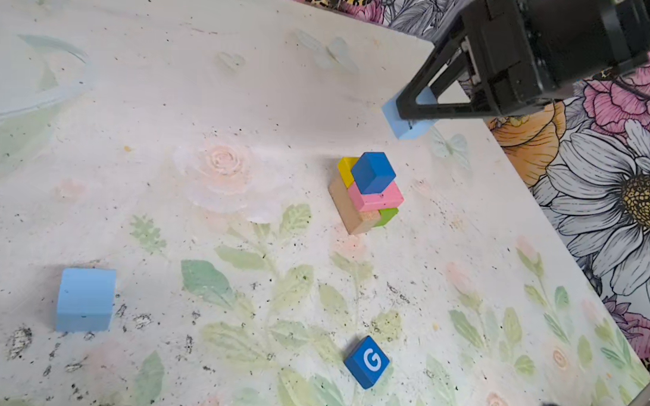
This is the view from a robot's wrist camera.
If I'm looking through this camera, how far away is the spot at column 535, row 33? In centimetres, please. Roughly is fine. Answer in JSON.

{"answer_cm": 23}

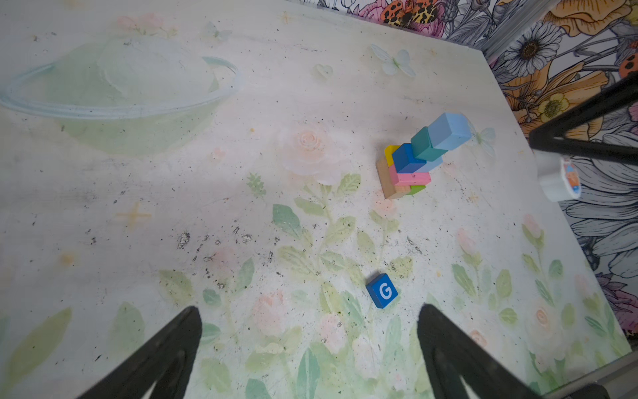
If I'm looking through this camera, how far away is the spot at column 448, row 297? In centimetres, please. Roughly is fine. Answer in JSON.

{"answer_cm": 33}

